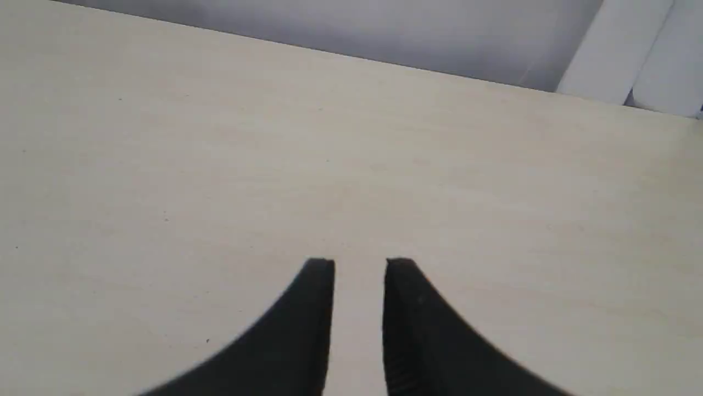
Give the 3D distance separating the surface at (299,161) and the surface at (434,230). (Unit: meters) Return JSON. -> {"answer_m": 0.138}
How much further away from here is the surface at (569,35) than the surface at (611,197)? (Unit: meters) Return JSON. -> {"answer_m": 0.184}
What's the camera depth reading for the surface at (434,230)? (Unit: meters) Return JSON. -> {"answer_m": 0.404}
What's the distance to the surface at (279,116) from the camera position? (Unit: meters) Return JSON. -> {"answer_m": 0.508}
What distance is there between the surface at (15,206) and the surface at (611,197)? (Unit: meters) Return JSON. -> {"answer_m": 0.516}
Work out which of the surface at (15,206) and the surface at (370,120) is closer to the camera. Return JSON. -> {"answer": "surface at (15,206)"}
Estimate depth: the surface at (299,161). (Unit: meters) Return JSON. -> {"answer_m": 0.449}
